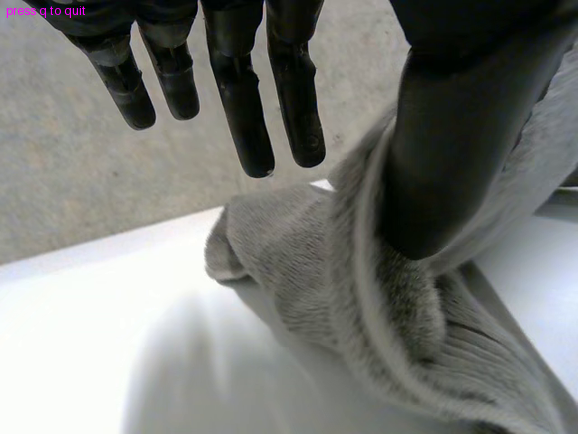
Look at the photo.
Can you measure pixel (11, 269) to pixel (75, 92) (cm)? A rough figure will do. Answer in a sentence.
Between pixel (11, 269) and pixel (75, 92), the distance is 28 cm.
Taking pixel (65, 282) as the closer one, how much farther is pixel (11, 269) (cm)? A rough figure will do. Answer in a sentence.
Along the depth axis, pixel (11, 269) lies beyond pixel (65, 282) by 12 cm.
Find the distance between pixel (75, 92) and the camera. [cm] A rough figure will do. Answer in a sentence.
The camera's distance to pixel (75, 92) comes out to 55 cm.
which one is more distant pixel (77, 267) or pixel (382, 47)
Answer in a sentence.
Depth comparison of pixel (77, 267) and pixel (382, 47): the farther is pixel (382, 47).
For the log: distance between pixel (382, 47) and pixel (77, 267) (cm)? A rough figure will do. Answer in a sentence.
Measured in 3D, the distance from pixel (382, 47) to pixel (77, 267) is 68 cm.
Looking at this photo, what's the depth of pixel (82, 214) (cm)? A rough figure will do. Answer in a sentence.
From the viewpoint of this photo, pixel (82, 214) is 59 cm away.
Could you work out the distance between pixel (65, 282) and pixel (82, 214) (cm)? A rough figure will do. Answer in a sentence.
The Euclidean distance from pixel (65, 282) to pixel (82, 214) measures 24 cm.
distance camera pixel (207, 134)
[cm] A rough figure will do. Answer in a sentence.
Pixel (207, 134) appears at a camera distance of 64 cm.
